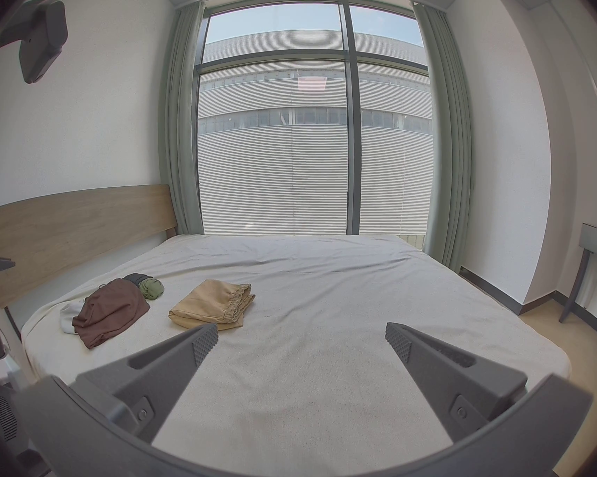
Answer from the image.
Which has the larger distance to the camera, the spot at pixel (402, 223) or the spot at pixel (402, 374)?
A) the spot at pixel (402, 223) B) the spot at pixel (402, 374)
A

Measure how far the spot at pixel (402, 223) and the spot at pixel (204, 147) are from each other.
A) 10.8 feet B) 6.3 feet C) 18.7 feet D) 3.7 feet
B

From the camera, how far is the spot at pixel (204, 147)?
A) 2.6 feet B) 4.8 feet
B

